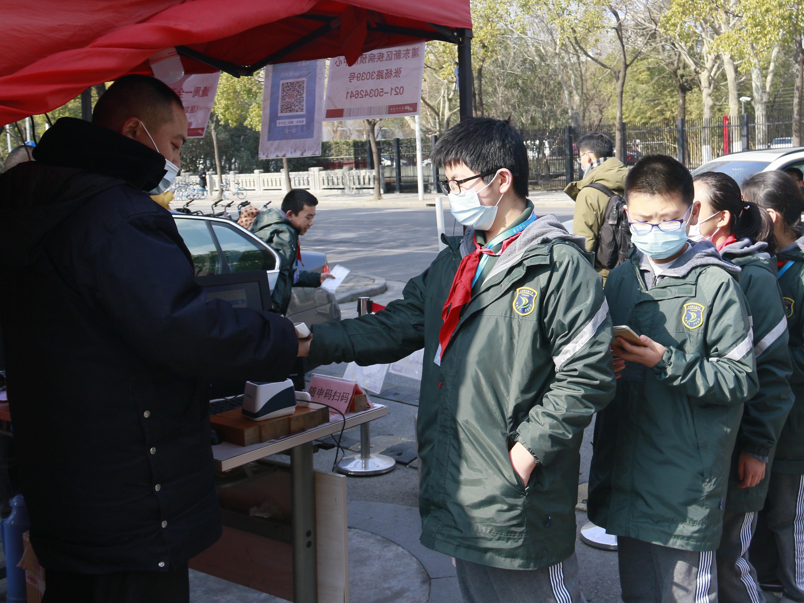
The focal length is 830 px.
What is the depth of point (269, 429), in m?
2.66
